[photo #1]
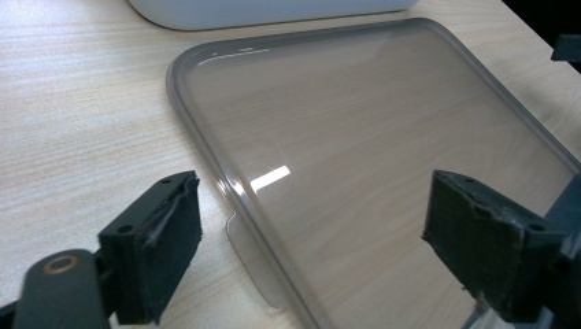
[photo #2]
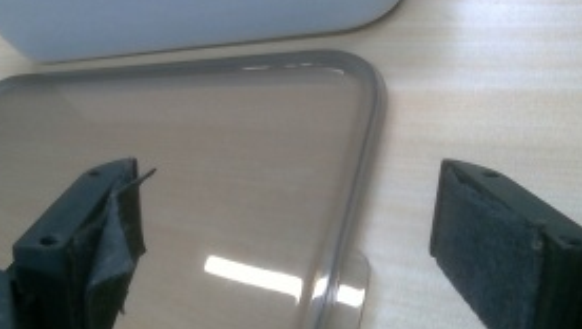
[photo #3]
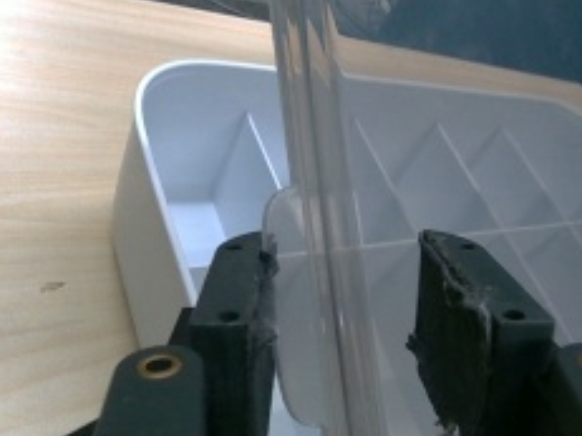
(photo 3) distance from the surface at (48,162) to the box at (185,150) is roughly 65 millimeters
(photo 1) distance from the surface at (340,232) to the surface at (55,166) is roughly 129 millimeters
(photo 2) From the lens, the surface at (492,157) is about 171 millimeters away.
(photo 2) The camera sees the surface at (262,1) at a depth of 226 millimeters.
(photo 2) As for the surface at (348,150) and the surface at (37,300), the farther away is the surface at (348,150).
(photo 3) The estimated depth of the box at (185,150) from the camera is 242 millimeters.
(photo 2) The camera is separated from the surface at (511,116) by 177 millimeters.
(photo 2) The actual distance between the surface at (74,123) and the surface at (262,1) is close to 140 millimeters.
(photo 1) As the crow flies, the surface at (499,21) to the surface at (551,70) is 104 millimeters.
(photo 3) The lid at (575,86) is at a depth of 190 millimeters.
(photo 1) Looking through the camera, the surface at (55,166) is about 117 millimeters away.
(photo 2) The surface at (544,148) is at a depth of 166 millimeters.
